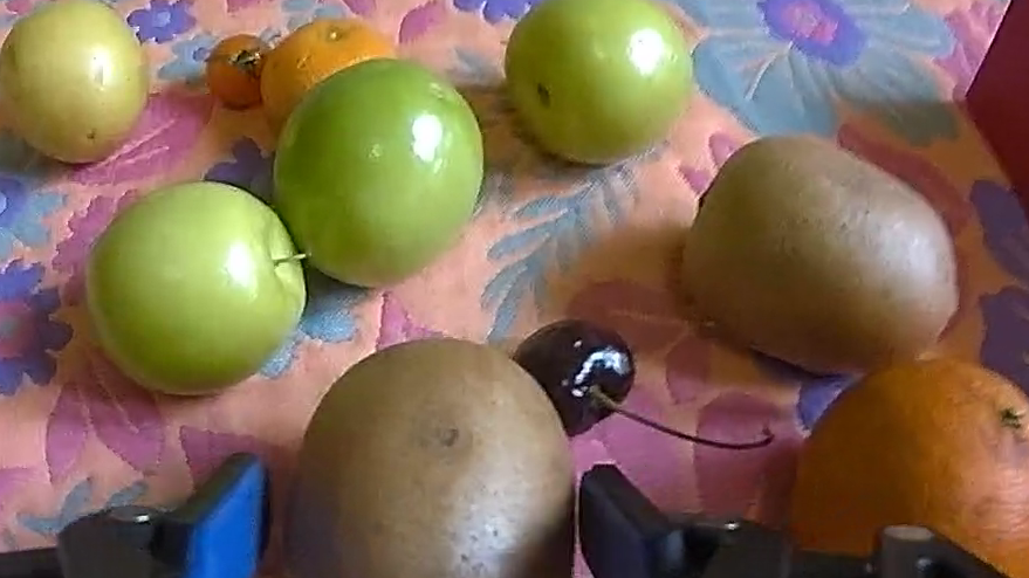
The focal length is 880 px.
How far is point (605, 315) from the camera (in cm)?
21.5
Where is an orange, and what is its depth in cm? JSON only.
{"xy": [930, 459], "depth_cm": 13.7}
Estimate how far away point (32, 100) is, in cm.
22.1
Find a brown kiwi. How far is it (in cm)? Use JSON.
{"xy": [434, 517], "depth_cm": 13.5}
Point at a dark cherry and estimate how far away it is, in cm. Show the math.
Position in the image: (584, 371)
Edge pixels: (551, 324), (612, 410)
Size in pixels = sqrt((612 - 551)**2 + (410 - 324)**2) = 105 px
Real size ~ 2.3 cm
Depth = focal length * real size / size in pixels = 880 * 2.3 / 105 = 19.3 cm
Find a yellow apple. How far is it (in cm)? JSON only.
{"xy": [71, 78], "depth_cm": 22.1}
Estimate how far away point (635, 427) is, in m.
0.196
